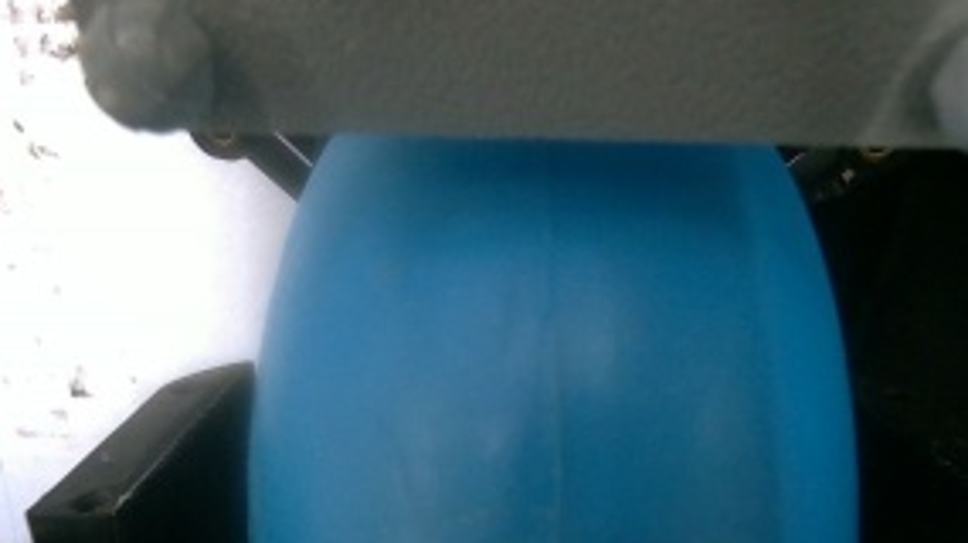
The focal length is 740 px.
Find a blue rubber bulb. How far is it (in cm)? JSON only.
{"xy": [551, 385], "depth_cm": 6.4}
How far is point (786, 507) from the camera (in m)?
0.066
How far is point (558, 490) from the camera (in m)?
0.063
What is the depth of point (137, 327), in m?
0.273
